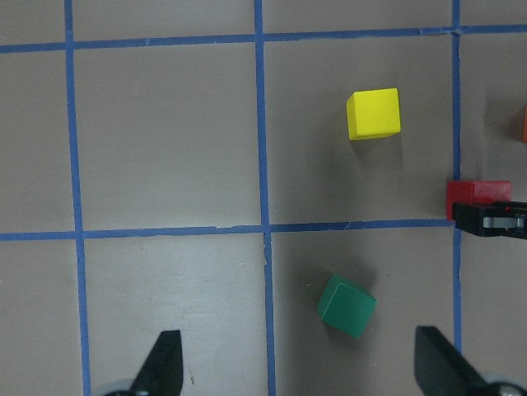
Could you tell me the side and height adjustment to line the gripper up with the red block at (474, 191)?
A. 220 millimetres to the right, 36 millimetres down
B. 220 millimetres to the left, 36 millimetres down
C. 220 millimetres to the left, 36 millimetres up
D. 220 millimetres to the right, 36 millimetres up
D.
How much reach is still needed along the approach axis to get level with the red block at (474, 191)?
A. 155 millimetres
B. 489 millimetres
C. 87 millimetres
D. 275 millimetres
D.
